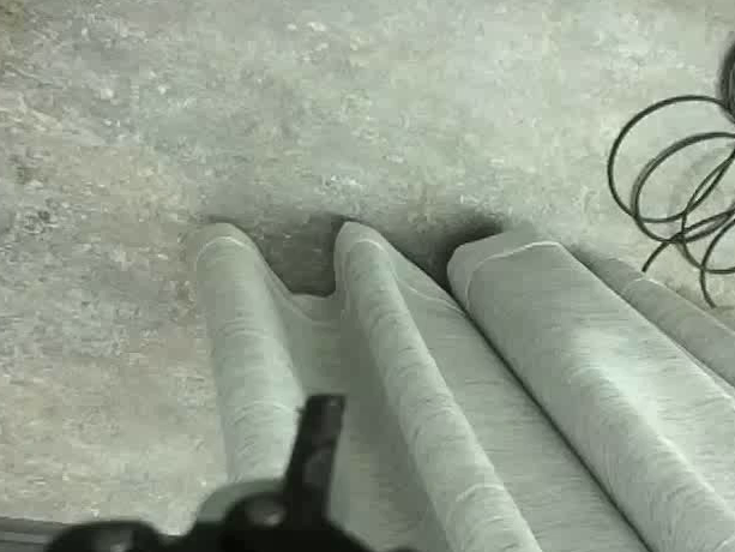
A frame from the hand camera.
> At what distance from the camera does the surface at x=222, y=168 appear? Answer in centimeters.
Approximately 123.1 cm.
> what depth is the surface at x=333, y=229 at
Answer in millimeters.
Depth: 1283 mm.
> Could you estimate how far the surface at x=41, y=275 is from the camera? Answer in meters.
Roughly 1.236 m.
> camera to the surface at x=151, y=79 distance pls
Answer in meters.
It's 1.184 m away.
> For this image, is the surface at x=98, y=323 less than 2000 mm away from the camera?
Yes.
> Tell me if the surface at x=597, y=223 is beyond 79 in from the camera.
No.
